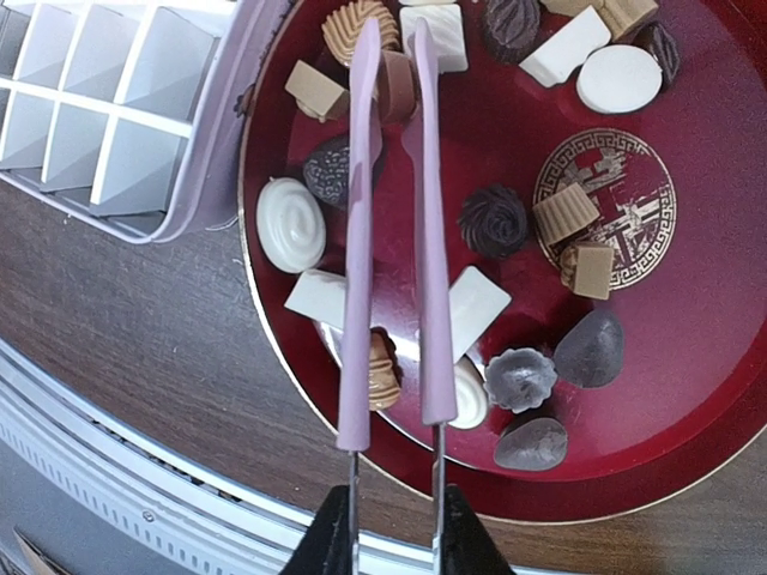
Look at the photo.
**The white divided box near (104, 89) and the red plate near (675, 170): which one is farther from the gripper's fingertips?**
the white divided box

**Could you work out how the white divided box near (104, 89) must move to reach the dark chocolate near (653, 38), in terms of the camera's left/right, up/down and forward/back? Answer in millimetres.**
right 247 mm, up 9 mm, back 23 mm

